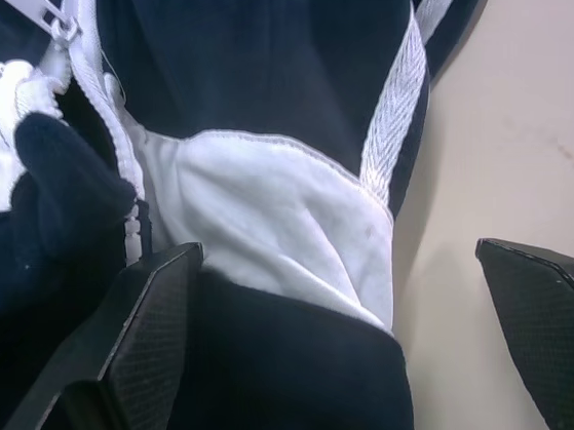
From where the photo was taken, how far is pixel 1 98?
0.322 ft

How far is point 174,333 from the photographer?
8.2 cm

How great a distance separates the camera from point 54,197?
0.231 feet

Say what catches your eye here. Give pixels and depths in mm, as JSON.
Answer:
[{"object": "white panel", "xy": [264, 215], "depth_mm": 98}]

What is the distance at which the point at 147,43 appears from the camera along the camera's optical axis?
114 mm

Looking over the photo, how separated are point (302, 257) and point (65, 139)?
0.054 metres

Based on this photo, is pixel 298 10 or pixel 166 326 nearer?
pixel 166 326

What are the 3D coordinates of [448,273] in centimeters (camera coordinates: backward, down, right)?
(-11.9, 1.8, 4.8)

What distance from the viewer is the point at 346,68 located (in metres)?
0.113

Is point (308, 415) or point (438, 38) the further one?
point (438, 38)

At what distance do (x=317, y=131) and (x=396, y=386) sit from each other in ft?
0.215

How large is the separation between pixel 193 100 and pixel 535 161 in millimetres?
105

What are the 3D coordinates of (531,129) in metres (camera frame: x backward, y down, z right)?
(-0.130, -0.028, 0.080)

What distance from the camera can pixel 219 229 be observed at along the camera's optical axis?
101mm

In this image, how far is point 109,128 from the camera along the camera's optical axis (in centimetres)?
11.1

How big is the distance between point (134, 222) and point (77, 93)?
0.136ft

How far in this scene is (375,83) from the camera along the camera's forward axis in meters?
0.113
